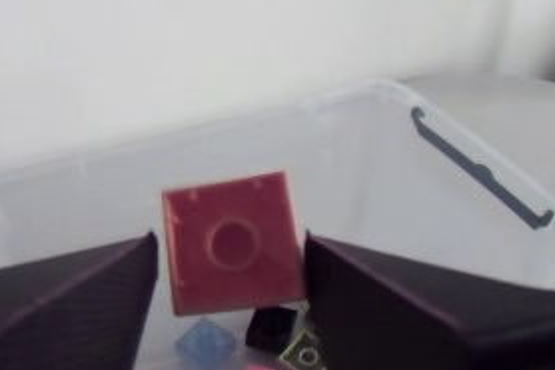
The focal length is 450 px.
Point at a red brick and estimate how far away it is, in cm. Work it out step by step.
Location: (232, 241)
Endpoints: (167, 254), (295, 235)
Size in pixels = sqrt((295 - 167)^2 + (254 - 235)^2) = 129 px
Real size ≈ 3.1 cm
Distance from the camera = focal length * real size / size in pixels = 450 * 3.1 / 129 = 10.8 cm
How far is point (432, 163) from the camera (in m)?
0.27
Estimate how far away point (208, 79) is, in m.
0.55
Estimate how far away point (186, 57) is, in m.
0.52
